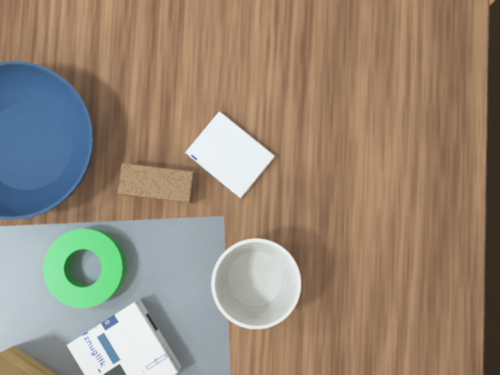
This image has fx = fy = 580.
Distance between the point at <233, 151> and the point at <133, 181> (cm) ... 9.0 cm
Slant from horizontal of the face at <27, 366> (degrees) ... 90 deg
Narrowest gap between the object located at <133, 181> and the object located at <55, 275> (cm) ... 3.6 cm
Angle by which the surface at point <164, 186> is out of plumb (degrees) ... 90 deg
